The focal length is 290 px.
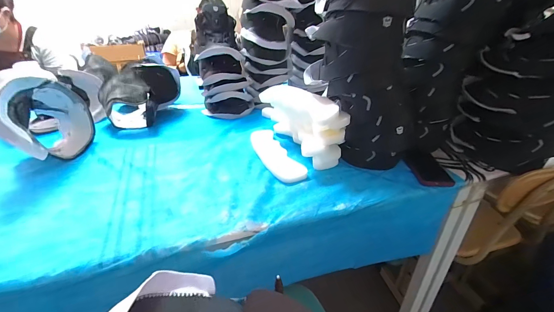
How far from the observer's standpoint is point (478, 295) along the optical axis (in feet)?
3.480

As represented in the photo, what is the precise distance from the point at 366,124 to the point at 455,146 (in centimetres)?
27.5

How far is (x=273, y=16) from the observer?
0.923m

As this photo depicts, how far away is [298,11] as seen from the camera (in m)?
1.007

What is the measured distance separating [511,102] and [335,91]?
34.5cm

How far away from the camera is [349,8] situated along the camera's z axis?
0.531 meters

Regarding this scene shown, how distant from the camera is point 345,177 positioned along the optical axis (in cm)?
67.6

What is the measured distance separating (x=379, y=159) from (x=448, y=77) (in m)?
0.234

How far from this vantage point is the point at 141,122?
914 millimetres

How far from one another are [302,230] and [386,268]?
0.780m

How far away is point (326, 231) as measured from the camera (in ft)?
2.083

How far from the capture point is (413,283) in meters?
0.860

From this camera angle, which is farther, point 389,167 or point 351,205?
point 389,167

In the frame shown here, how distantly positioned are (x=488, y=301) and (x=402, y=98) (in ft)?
3.029

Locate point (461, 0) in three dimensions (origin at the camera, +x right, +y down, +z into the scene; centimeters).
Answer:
(36.6, -30.8, 56.5)

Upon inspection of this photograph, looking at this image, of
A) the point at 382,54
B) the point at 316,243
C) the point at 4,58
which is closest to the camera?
the point at 382,54

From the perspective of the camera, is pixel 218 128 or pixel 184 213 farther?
pixel 218 128

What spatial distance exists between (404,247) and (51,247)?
0.773m

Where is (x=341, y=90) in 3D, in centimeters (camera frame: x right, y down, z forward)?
(14.3, -14.7, 63.8)

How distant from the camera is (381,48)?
55.1 centimetres

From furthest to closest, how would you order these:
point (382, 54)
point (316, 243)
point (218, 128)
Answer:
point (218, 128) > point (316, 243) > point (382, 54)

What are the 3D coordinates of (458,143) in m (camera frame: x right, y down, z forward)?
(0.467, -0.031, 0.736)

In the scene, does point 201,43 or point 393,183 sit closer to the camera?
point 393,183
